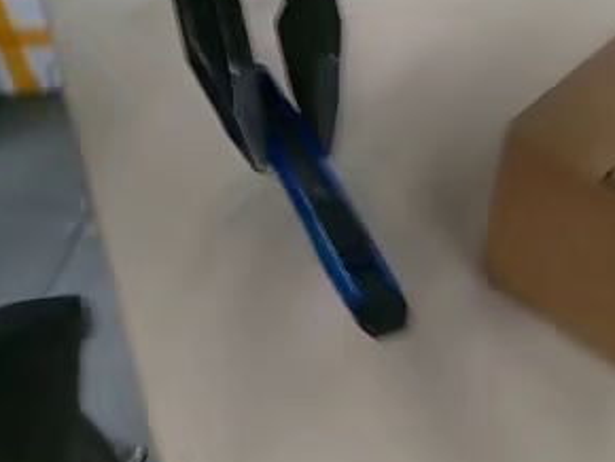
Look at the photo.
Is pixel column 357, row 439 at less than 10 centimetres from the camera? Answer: No
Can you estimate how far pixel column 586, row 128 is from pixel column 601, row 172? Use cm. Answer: 1.7
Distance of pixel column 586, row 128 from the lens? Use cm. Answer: 22.4
